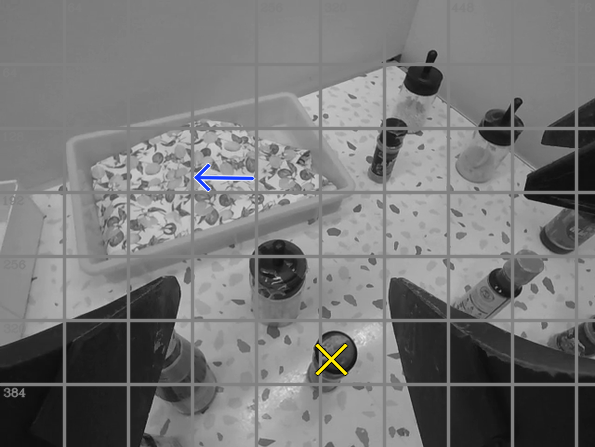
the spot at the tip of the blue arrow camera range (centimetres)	52.9
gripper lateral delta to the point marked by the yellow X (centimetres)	right by 3.5
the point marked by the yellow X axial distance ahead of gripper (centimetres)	5.2
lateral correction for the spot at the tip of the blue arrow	left
